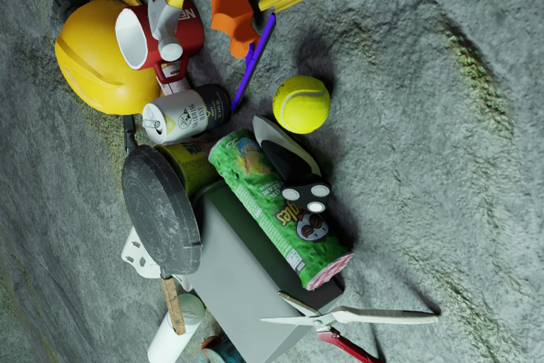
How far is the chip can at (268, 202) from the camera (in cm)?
72.4
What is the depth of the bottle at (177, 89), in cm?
85.8
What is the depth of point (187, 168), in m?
0.773
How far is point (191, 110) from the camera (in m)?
0.754
